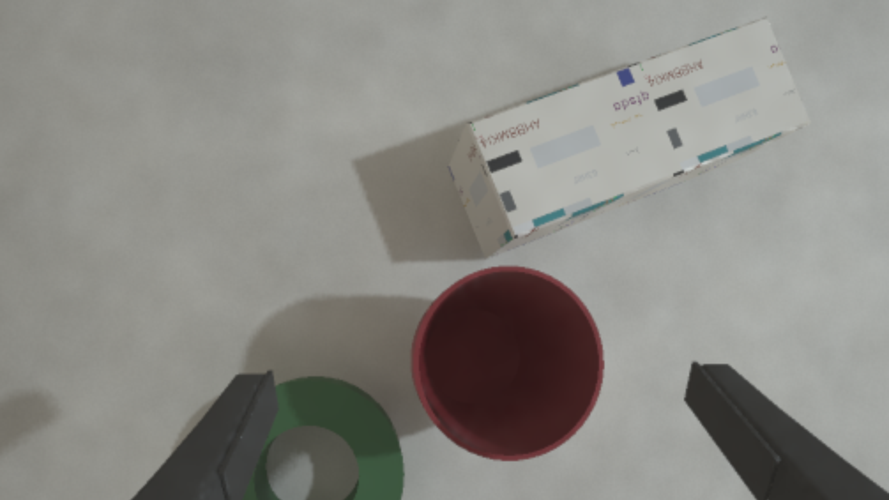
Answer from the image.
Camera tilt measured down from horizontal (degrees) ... 78
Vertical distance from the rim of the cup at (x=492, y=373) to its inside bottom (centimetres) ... 5.4
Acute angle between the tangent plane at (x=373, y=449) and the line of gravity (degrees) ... 90
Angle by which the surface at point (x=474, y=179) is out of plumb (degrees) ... 0
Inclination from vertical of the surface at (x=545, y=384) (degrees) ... 9
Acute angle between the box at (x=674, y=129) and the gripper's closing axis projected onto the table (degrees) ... 21
